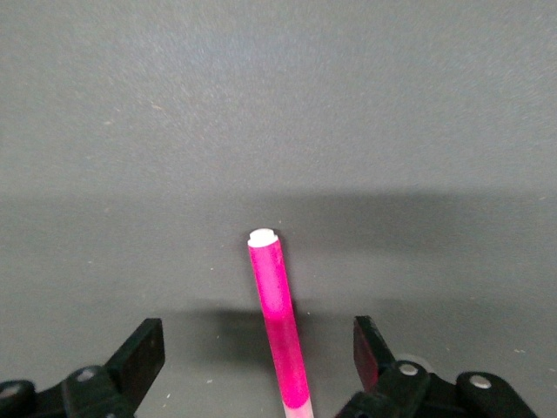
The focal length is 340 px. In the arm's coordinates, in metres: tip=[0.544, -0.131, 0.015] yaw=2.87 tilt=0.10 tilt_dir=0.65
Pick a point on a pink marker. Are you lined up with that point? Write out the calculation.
Pink marker: pixel (278, 323)
Spot straight below the gripper: (264, 321)
Error right in the picture ≈ 0.010 m
Error up in the picture ≈ 0.006 m
Picture right, in the arm's axes = (cos(yaw), sin(yaw)) = (cos(2.87), sin(2.87)) = (-0.963, 0.268)
Picture up, in the arm's axes = (-sin(yaw), cos(yaw)) = (-0.268, -0.963)
Move = error right × picture right + error up × picture up = 0.010 × (-0.963, 0.268) + 0.006 × (-0.268, -0.963) = (-0.011, -0.003) m
Goal = tip + move = (0.544, -0.131) + (-0.011, -0.003) = (0.533, -0.134) m
Length of the move = √((-0.011)² + (-0.003)²) = 0.011 m
Lined up (within 0.02 m)? 0.011 < 0.02, so yes
